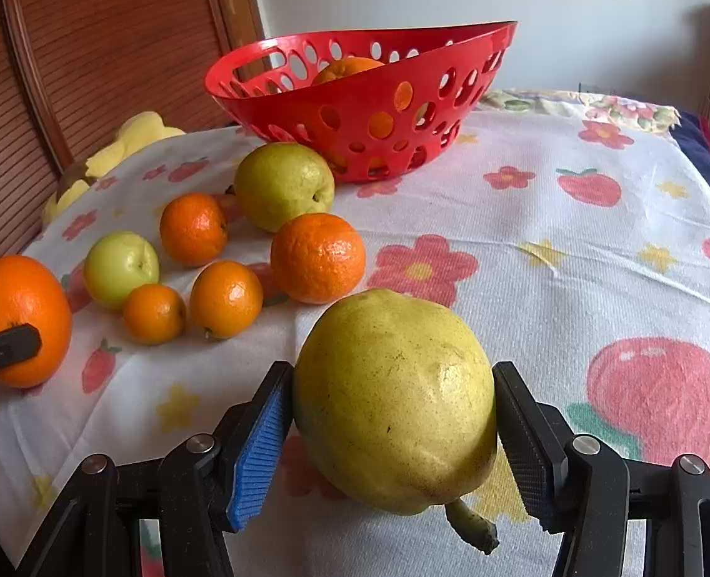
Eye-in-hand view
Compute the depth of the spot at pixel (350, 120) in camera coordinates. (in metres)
0.200 m
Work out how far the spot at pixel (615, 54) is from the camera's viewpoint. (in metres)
1.294 m
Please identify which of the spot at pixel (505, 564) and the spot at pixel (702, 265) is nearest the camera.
the spot at pixel (505, 564)
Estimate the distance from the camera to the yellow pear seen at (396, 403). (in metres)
0.088 m
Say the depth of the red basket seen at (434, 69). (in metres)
0.173 m
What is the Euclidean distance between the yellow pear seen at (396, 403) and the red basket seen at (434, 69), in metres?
0.167 m
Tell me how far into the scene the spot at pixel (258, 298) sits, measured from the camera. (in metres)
0.184 m
